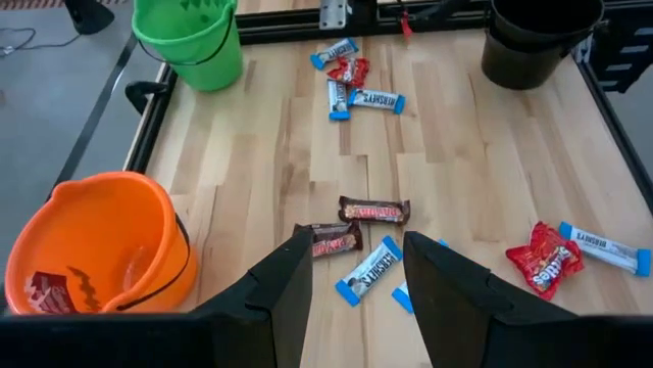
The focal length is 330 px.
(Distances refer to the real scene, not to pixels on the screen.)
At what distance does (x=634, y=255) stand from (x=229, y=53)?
63.2 centimetres

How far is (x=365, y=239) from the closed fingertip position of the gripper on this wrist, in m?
0.337

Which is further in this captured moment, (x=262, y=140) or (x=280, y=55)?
(x=280, y=55)

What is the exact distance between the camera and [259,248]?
17.76 inches

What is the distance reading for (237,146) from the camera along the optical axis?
1.776ft

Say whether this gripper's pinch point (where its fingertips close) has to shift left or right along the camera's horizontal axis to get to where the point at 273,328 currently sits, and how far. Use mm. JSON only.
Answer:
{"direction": "left", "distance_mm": 20}

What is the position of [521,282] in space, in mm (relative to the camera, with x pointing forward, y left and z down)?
(397, -233, 115)

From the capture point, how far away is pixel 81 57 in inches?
82.00

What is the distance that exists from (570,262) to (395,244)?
203 mm

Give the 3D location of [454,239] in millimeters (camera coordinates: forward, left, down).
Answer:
(431, -163, 68)

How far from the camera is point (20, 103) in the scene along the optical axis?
1.916 m

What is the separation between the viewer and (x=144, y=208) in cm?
40.6

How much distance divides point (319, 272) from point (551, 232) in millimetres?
291

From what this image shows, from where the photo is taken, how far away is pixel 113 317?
0.117 ft

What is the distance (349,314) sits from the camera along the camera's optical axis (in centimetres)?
39.9

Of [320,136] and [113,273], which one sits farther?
[320,136]

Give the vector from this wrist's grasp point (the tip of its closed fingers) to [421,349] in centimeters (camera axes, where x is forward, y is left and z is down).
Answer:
(26.3, -9.5, 16.4)

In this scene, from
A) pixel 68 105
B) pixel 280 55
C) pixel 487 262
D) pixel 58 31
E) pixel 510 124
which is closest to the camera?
pixel 487 262

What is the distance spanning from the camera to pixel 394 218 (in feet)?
1.430

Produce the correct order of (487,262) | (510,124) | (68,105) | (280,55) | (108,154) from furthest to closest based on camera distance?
1. (68,105)
2. (108,154)
3. (280,55)
4. (510,124)
5. (487,262)

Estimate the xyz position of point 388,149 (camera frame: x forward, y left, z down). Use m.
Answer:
(0.509, -0.090, -0.057)

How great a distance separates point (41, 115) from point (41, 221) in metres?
2.058

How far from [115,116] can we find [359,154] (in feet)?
5.917

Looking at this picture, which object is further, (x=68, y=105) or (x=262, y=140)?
(x=68, y=105)

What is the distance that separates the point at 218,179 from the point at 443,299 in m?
0.480

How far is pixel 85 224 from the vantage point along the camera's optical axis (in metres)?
0.389

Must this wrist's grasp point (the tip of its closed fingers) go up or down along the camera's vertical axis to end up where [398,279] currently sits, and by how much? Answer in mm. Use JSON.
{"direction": "down", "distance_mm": 96}
